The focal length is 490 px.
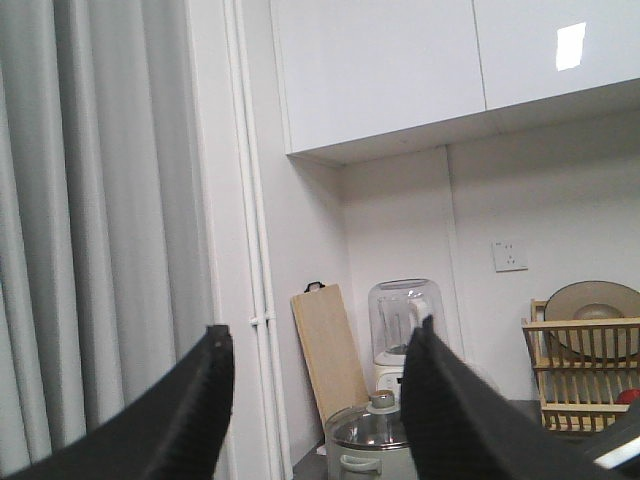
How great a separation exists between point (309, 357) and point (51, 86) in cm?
76.1

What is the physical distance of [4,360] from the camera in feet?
1.818

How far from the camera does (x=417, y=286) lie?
4.179ft

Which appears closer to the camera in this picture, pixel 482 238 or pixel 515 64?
pixel 515 64

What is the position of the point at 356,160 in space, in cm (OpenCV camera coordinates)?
(10.5, -16.9, 144.3)

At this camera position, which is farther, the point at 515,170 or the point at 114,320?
the point at 515,170

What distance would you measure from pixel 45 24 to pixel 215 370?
733mm

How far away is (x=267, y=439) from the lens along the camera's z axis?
3.270 feet

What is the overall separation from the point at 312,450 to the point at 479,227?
72.4cm

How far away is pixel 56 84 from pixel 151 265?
11.81 inches

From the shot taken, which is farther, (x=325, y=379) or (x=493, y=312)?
(x=493, y=312)

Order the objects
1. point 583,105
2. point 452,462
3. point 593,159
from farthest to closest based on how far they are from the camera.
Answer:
1. point 593,159
2. point 583,105
3. point 452,462

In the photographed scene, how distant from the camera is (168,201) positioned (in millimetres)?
865

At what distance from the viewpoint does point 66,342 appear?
640mm

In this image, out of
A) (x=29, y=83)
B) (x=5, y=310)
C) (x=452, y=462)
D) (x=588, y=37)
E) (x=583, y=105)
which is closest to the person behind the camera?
(x=452, y=462)

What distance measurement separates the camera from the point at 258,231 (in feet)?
3.463

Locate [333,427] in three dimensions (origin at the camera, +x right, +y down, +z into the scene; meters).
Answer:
(0.024, 0.401, 0.942)

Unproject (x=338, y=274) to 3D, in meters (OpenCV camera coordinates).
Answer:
(0.051, 0.164, 1.420)

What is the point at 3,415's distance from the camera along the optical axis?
54.4 cm

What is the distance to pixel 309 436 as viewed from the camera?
1.150m

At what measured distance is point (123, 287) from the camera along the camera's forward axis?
2.513ft

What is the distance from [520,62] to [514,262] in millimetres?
544

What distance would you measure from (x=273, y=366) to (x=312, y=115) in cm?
60.4
